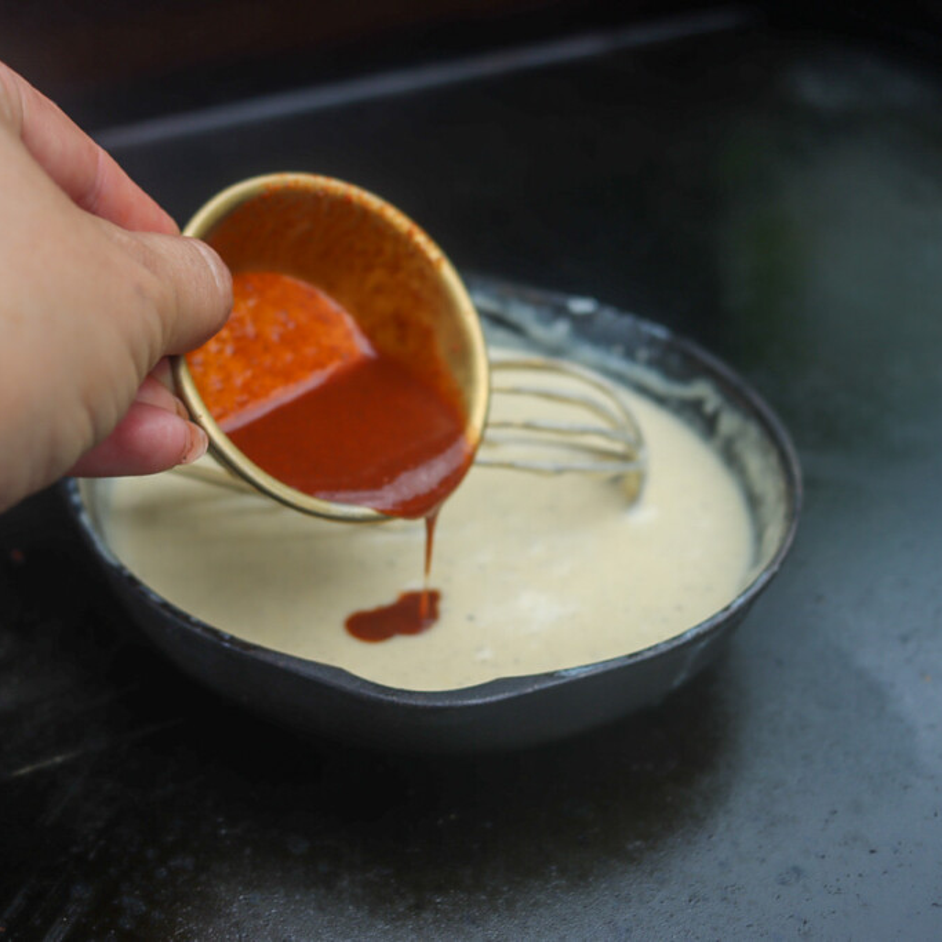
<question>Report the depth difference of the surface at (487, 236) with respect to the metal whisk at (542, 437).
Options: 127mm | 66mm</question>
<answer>127mm</answer>
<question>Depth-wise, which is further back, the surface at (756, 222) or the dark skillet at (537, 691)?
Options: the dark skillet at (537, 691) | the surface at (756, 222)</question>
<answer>the surface at (756, 222)</answer>
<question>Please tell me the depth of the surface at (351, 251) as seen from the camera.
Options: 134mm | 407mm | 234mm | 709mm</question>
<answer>407mm</answer>
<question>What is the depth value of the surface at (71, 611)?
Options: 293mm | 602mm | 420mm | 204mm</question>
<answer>420mm</answer>
